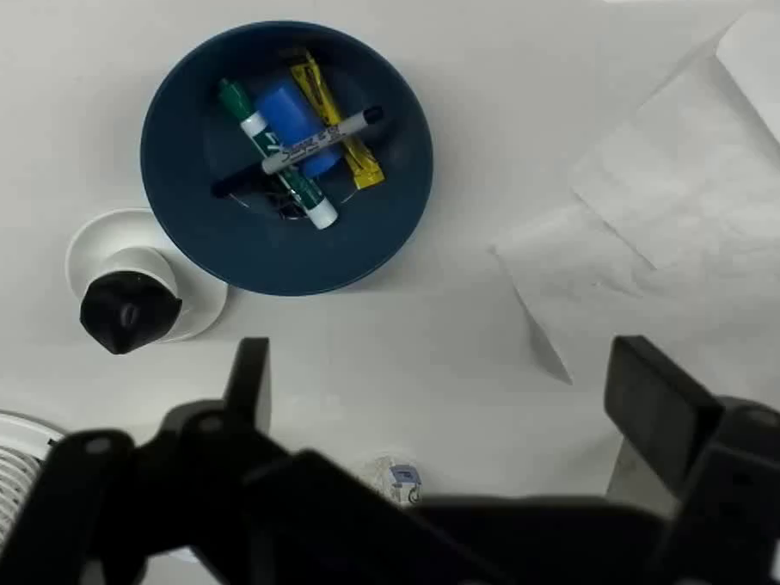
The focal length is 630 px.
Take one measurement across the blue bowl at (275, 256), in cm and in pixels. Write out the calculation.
True size ≈ 17.8 cm
Edges: (140, 158), (432, 158)
Apparent size = 432 − 140 = 292 px
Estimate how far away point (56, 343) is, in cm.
53.2
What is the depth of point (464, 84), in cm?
42.0
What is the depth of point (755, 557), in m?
0.075
